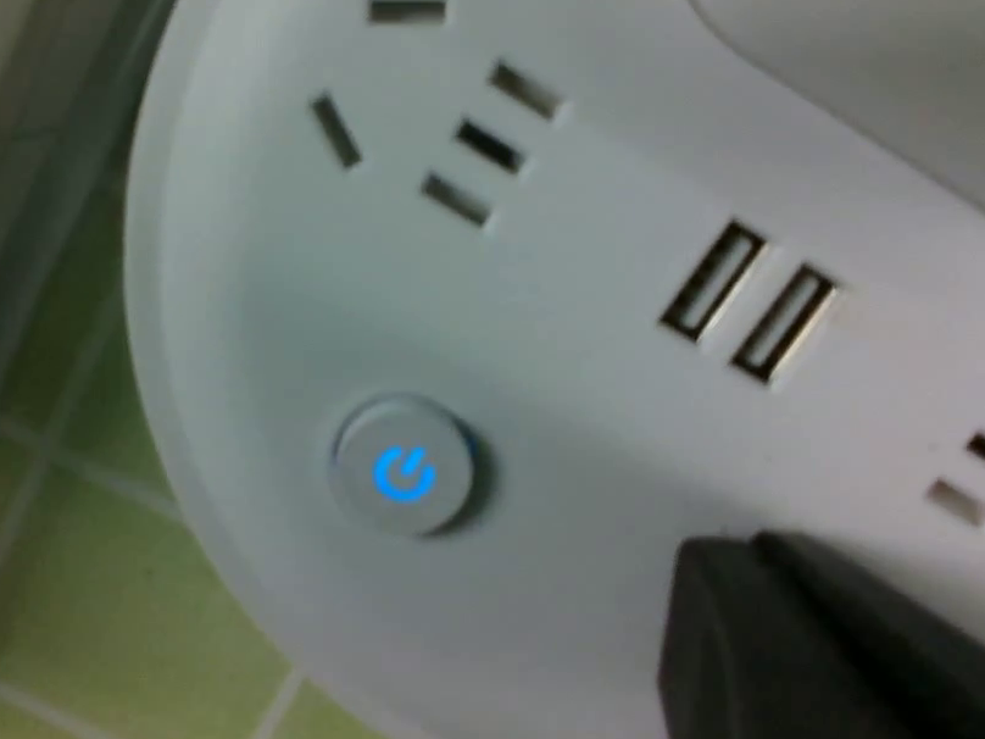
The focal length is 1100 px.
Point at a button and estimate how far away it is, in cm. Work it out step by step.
Position in the image: (401, 477)
Opposite edges: (337, 446), (470, 484)
Size in pixels = √((470 − 337)² + (484 − 446)²) = 138 px
Real size ≈ 1.5 cm
Distance from the camera = focal length × real size ÷ size in pixels = 1100 × 1.5 ÷ 138 = 12.0 cm
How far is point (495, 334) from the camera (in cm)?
11.8
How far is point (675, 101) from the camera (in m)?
0.111
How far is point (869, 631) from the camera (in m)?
0.102
